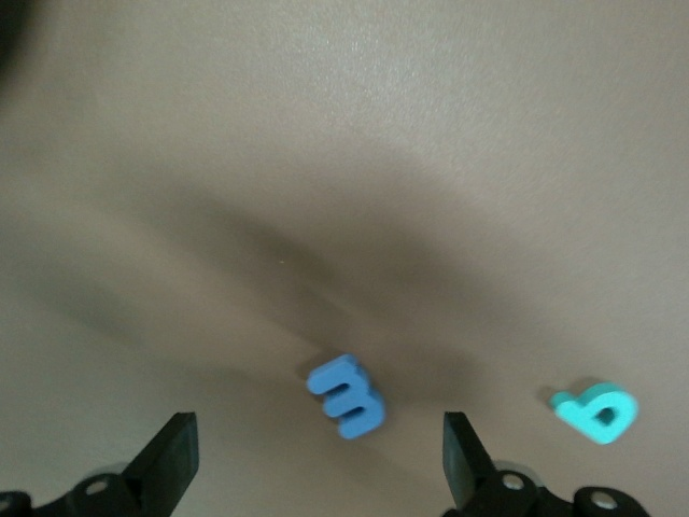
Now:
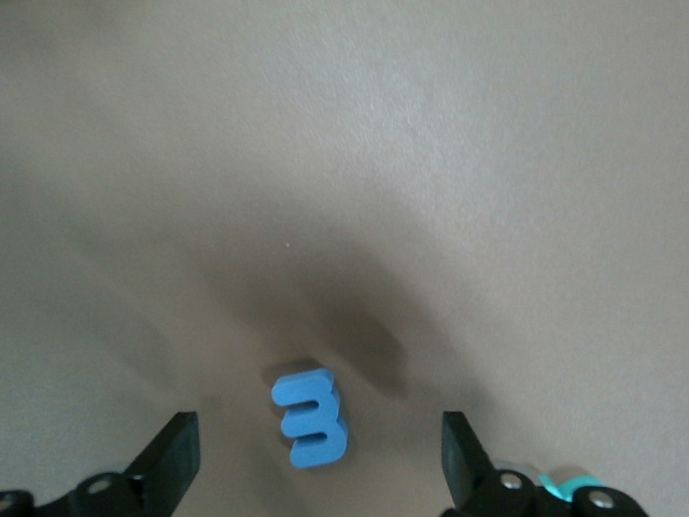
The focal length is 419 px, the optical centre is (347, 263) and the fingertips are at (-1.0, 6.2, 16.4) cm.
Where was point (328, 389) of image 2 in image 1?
[353, 371]
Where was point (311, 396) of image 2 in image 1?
[341, 380]
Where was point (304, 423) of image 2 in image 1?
[343, 403]
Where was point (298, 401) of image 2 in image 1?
[332, 387]
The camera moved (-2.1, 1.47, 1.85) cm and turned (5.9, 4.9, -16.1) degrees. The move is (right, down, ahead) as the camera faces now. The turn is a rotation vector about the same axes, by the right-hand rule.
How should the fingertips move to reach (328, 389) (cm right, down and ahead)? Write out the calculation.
Match in image 1: (353, 371)
Lens distortion: small
Without the rotation = (353, 371) rotated by (-5.9, -4.9, 16.1) degrees = (280, 411)
Disparity in x = 280 − 328 = -48 px
Pixels from centre = 280 − 347 = -67 px
Depth = (focal length × move right − pixels from centre × move ahead) ÷ disparity = (419 × (-2.1) − (-67) × 1.85) ÷ (-48) = (-879.9 − (-123.95)) ÷ (-48) = -755.95 ÷ (-48) = 15.7 cm
Right of the camera = (x − centre x) × depth ÷ focal length = (328 − 347) × 15.7 ÷ 419 = -0.7 cm
Down from the camera = (y − centre y) × depth ÷ focal length = (389 − 263) × 15.7 ÷ 419 = 4.7 cm
Offset = (right, down, depth) − fingertips = (-0.7, 4.7, 15.7) − (-1.0, 6.2, 16.4) = (0.3, -1.5, -0.7) cm
Would the fingertips close on that exact spot? maybe
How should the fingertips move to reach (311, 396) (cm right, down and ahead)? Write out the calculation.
Match in image 1: (341, 380)
Lens distortion: small
Without the rotation = (341, 380) rotated by (-5.9, -4.9, 16.1) degrees = (265, 417)
Disparity in x = 265 − 311 = -46 px
Pixels from centre = 265 − 347 = -82 px
Depth = (focal length × move right − pixels from centre × move ahead) ÷ disparity = (419 × (-2.1) − (-82) × 1.85) ÷ (-46) = (-879.9 − (-151.7)) ÷ (-46) = -728.2 ÷ (-46) = 15.8 cm
Right of the camera = (x − centre x) × depth ÷ focal length = (311 − 347) × 15.8 ÷ 419 = -1.4 cm
Down from the camera = (y − centre y) × depth ÷ focal length = (396 − 263) × 15.8 ÷ 419 = 5.0 cm
Offset = (right, down, depth) − fingertips = (-1.4, 5.0, 15.8) − (-1.0, 6.2, 16.4) = (-0.4, -1.2, -0.6) cm
Would the fingertips close on that exact spot? maybe
